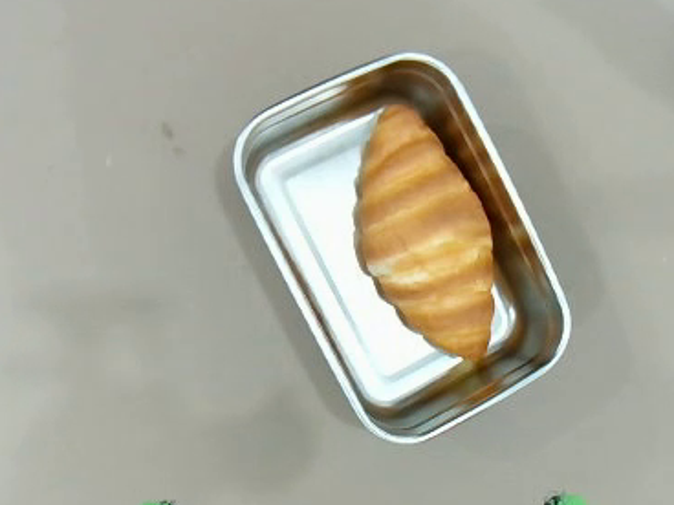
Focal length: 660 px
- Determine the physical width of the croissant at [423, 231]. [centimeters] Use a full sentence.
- The width across the croissant at [423, 231] works out to 7cm.
